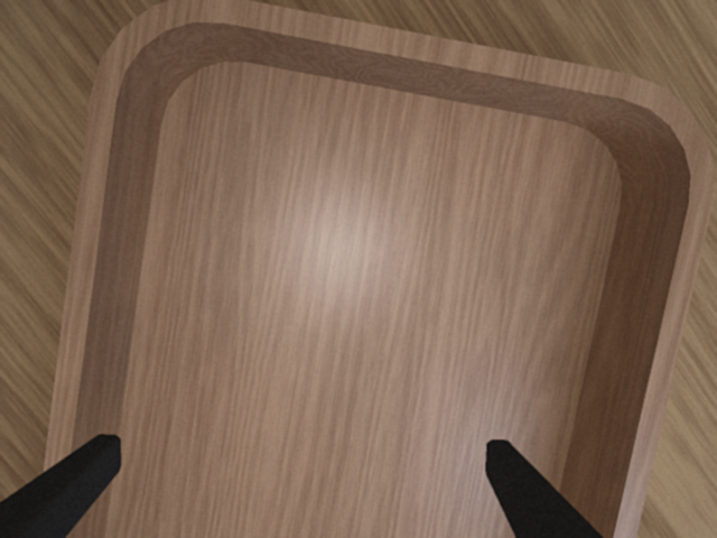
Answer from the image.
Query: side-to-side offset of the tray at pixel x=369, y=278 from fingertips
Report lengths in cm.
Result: Right 1.9 centimeters
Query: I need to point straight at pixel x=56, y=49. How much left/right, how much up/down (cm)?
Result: Left 10.1 centimeters / up 11.8 centimeters
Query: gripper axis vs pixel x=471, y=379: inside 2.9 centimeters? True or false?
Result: False
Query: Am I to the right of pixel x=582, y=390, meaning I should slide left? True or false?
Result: False
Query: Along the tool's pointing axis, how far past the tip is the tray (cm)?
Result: Approximately 9.1 centimeters
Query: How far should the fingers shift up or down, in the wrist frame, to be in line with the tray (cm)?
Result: Up 3.0 centimeters
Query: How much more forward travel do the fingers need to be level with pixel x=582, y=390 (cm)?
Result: Approximately 9.0 centimeters
